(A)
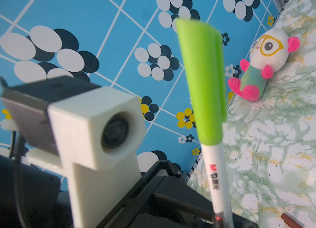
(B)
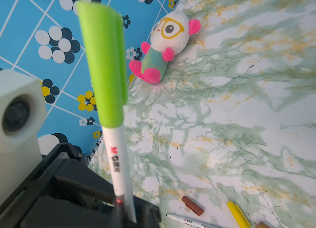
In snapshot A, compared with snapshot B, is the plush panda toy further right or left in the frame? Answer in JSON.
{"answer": "right"}
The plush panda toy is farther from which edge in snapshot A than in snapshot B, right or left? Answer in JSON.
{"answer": "left"}
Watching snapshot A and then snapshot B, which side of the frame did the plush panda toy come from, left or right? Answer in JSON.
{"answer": "right"}
